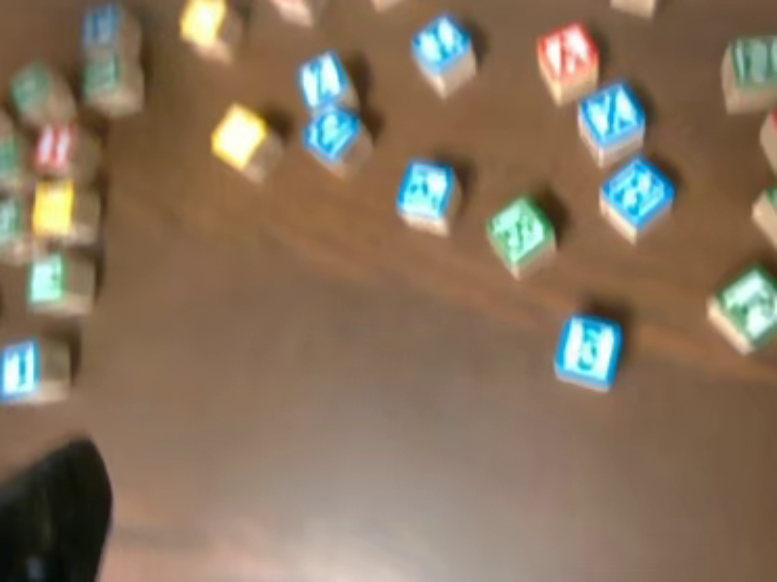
**To turn away from the cube near (x=752, y=308), should the wrist camera pan right or left?**
left

**If one arm comes in from the left edge of the photo and another from the right, which arm is nearer to the cube near (x=752, y=308), left or right?**
right

